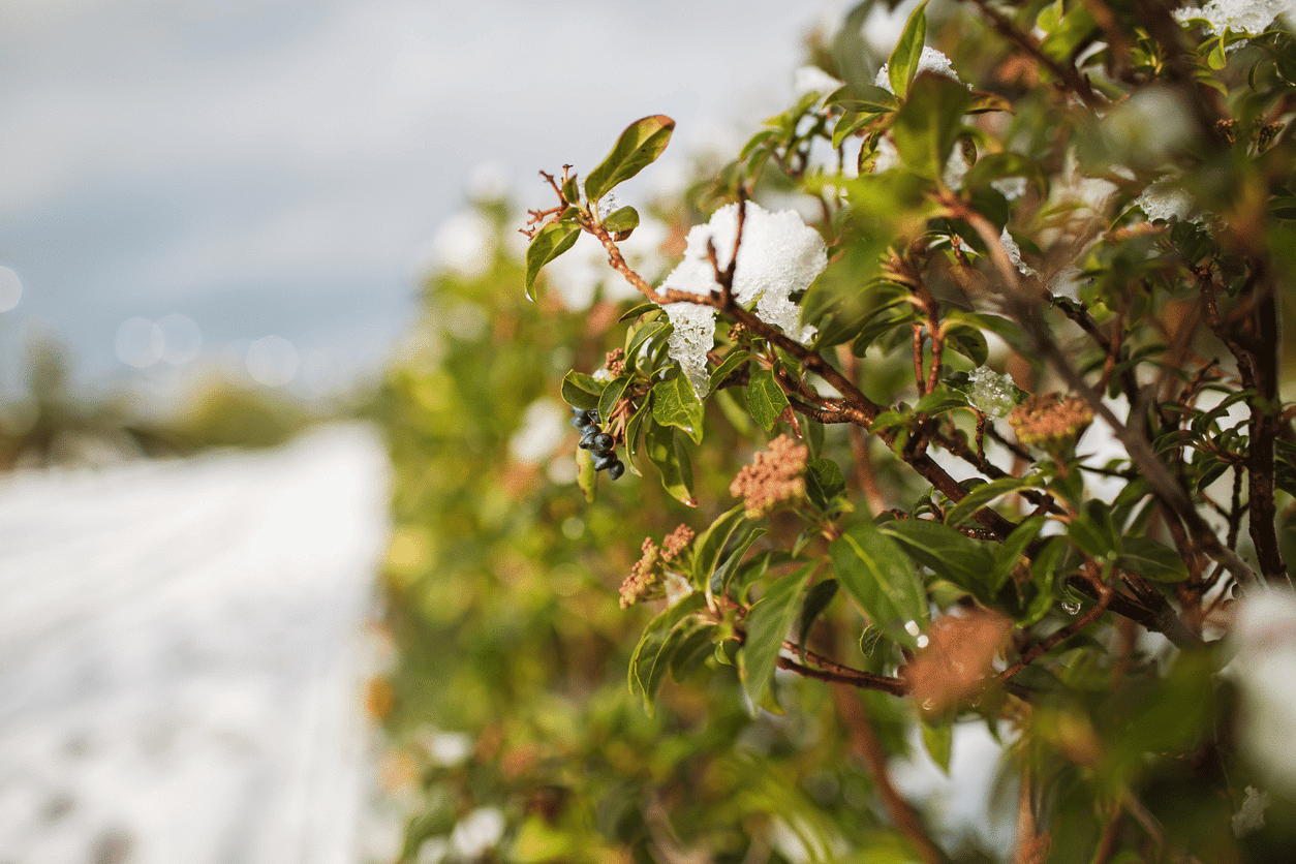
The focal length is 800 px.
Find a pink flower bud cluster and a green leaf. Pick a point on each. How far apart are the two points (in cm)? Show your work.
Pink flower bud cluster: pixel (773, 479), depth ~ 31.3 cm
Green leaf: pixel (770, 633), depth ~ 29.4 cm
Gap in the image plane ~ 5.5 cm
Depth gap = 31.3 - 29.4 = 1.9 cm
Total distance = sqrt(gap in the image plane**2 + depth gap**2) = sqrt(5.5**2 + 1.9**2) = 5.8 cm
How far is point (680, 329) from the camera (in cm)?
35.6
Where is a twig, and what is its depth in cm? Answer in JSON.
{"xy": [1061, 633], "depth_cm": 33.7}
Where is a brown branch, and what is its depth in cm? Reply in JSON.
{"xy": [1264, 424], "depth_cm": 33.0}
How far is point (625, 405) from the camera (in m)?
0.358
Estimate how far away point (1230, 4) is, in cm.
37.3
